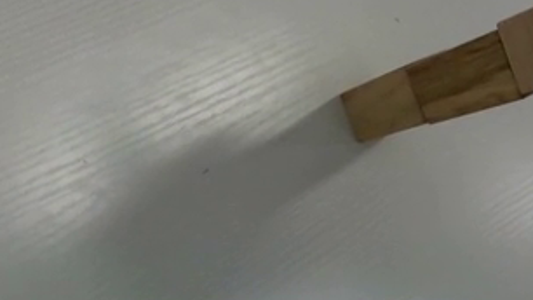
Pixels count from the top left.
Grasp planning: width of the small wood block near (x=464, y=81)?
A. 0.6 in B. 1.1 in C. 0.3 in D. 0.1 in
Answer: B.
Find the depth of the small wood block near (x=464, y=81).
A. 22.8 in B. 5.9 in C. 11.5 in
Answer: C.
